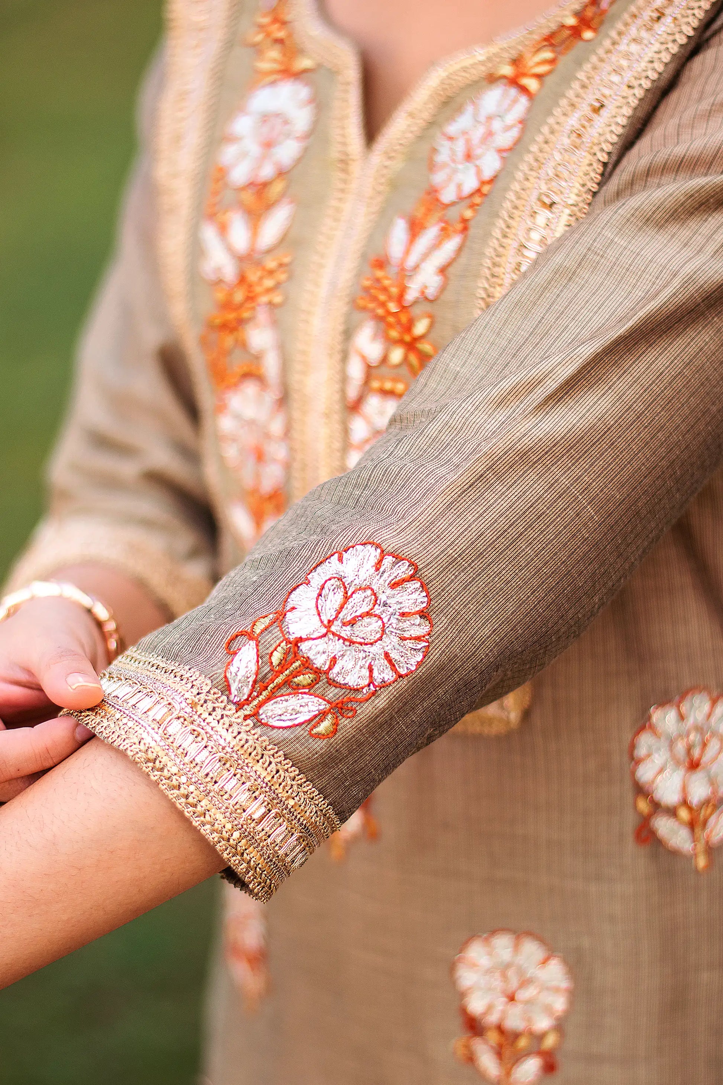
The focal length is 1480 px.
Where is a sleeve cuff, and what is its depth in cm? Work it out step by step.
Location: (213, 768)
Opposite edges: (111, 666), (306, 859)
Size in the image = sqrt((306 - 111)^2 + (859 - 666)^2) = 274 px
Actual size ≈ 11.5 cm
Distance = focal length * actual size / size in the image = 1480 * 11.5 / 274 = 62.1 cm
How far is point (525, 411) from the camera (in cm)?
65.0
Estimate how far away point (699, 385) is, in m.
0.667
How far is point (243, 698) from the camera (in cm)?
62.4
